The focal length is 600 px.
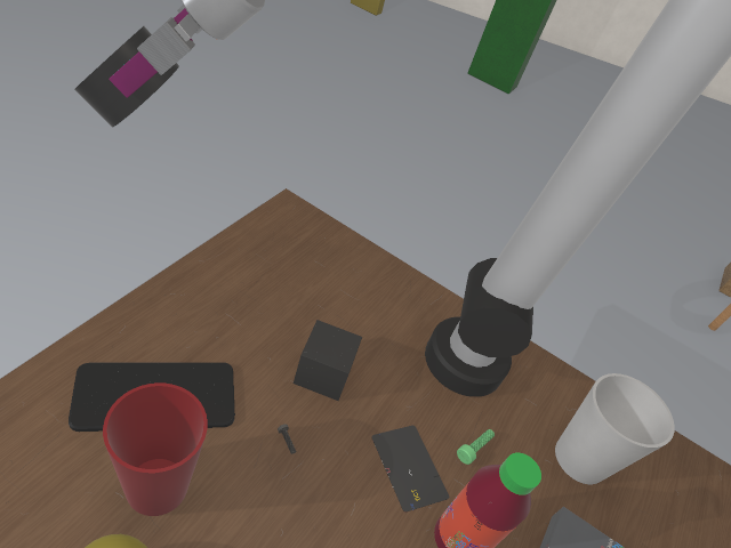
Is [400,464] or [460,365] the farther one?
[460,365]

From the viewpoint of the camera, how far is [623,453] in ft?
1.975

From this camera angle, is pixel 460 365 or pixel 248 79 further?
pixel 248 79

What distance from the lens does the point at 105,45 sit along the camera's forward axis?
2519mm

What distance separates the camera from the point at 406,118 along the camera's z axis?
105.61 inches

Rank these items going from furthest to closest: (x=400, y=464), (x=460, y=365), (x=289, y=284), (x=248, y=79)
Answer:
(x=248, y=79)
(x=289, y=284)
(x=460, y=365)
(x=400, y=464)

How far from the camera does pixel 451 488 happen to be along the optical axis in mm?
623

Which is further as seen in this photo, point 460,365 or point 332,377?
point 460,365

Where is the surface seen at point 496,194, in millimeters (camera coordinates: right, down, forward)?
(522, -318, 2424)

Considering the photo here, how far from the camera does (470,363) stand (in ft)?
2.289

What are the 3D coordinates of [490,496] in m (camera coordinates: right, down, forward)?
(0.103, 0.183, 0.499)

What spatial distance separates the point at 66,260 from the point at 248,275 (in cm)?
114.8

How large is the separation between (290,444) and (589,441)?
0.998ft

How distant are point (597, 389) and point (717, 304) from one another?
192.5cm

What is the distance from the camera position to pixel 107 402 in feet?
1.915

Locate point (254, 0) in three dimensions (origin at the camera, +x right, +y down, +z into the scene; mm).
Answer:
(-98, -240, 521)

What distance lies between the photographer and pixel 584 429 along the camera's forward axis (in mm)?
625

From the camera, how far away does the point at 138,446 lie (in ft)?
1.754

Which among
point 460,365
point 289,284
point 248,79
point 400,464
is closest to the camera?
point 400,464

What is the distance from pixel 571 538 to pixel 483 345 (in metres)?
0.203

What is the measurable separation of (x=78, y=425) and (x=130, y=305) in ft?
0.535

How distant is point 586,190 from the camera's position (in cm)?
52.1

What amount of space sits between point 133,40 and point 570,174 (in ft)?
1.357
